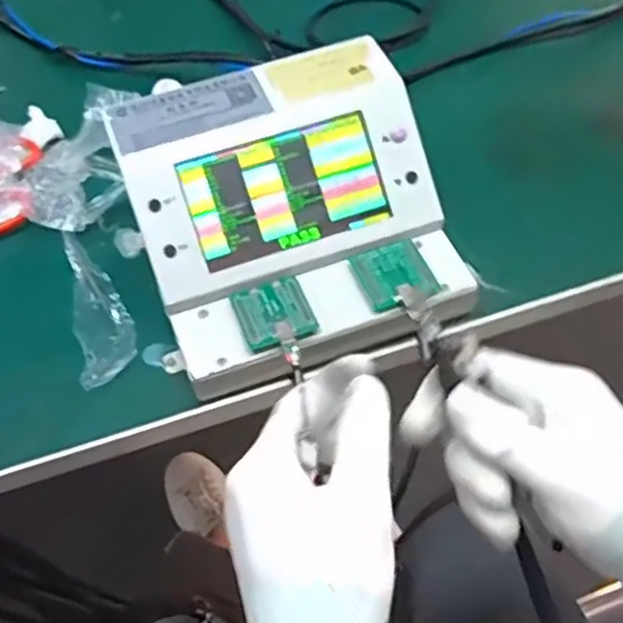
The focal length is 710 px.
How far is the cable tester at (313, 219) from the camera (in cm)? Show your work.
Edges: (238, 70), (333, 357)
Actual size ≈ 17.5 cm
Size in pixels = √((333 − 238)² + (357 − 70)²) = 302 px
Depth = focal length × actual size ÷ size in pixels = 710 × 17.5 ÷ 302 = 41.1 cm
